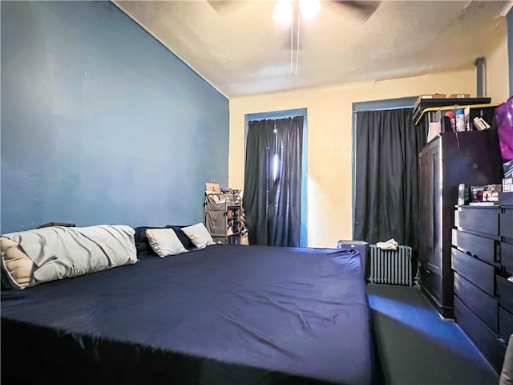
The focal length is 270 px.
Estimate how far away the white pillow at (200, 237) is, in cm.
300.0
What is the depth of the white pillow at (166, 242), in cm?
248.8
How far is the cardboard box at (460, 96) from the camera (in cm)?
290.6
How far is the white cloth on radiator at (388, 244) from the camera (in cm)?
342.0
